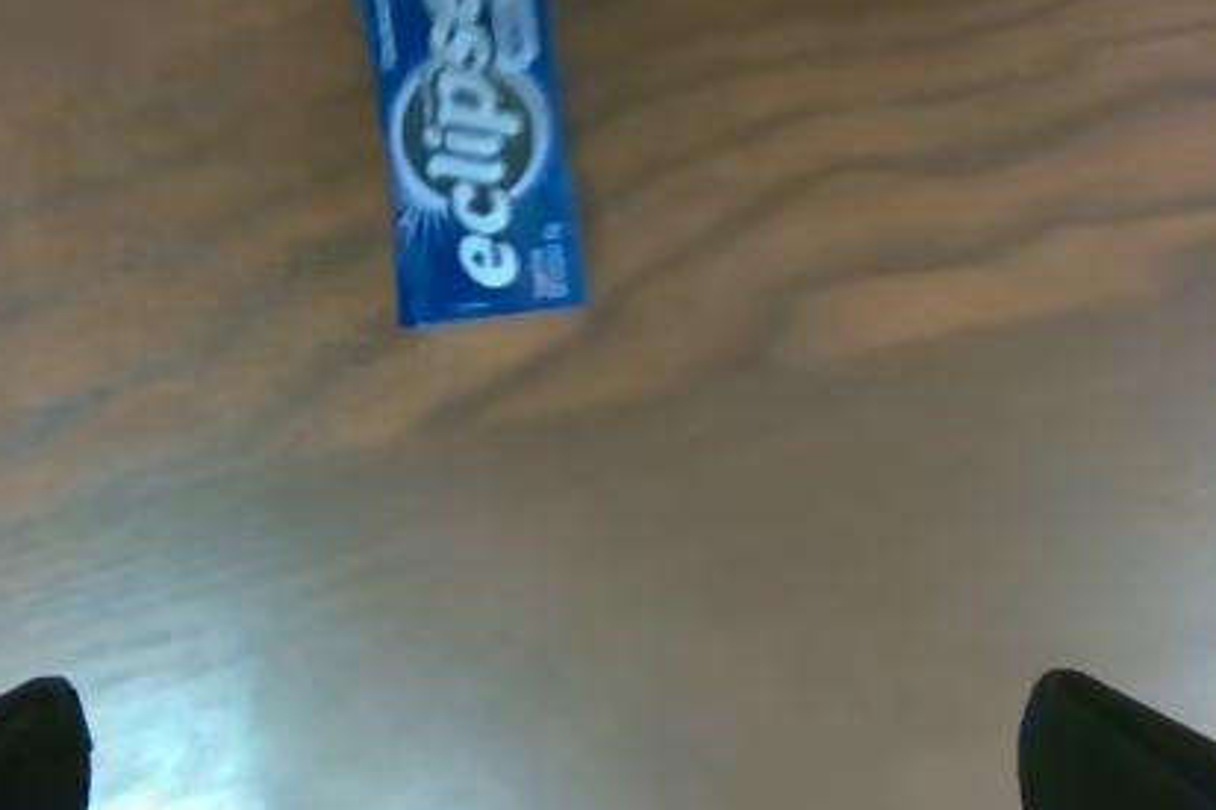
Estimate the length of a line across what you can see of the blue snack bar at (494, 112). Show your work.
True span ≈ 3.4 cm
Edge pixels: (384, 126), (559, 104)
Apparent span = √((559 − 384)² + (126 − 104)²) = 176 px
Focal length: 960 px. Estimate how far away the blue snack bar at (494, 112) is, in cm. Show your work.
Distance from the camera = focal length × true span ÷ apparent span = 960 × 3.4 ÷ 176 = 18.5 cm
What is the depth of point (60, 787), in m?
0.093
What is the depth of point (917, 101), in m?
0.218
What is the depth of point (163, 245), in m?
0.204
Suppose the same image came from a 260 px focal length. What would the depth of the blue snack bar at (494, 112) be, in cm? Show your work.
Distance from the camera = focal length × true span ÷ apparent span = 260 × 3.4 ÷ 176 = 5.0 cm
